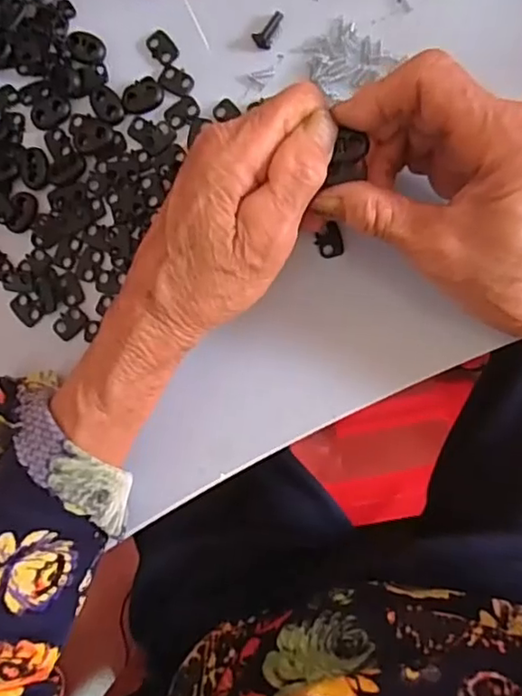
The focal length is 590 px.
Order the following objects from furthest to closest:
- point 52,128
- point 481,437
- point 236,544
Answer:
point 481,437
point 236,544
point 52,128

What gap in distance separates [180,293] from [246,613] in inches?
10.59

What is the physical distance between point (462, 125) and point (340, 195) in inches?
2.07

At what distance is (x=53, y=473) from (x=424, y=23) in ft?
0.90

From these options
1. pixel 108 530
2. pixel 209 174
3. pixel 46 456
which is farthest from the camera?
pixel 108 530

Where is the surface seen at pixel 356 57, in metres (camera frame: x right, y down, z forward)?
(0.048, -0.145, 0.294)

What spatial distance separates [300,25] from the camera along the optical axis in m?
0.30

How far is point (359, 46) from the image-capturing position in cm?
29.3

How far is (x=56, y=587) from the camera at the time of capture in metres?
0.27

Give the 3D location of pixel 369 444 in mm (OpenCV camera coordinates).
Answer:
(201, 177, 1083)

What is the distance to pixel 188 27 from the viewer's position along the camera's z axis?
1.021ft

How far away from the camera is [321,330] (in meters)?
0.30

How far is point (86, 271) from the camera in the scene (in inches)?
12.49

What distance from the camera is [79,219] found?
0.32m

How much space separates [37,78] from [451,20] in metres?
0.22

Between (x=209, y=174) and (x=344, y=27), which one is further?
(x=344, y=27)

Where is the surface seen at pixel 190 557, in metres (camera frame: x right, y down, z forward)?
(-0.051, 0.151, 0.429)

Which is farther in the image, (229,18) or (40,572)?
(229,18)

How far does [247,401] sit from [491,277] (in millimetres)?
139

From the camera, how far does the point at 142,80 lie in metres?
0.31

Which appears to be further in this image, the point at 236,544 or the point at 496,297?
the point at 236,544

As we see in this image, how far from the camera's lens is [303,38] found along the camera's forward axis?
0.986 feet

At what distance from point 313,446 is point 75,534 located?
0.48m
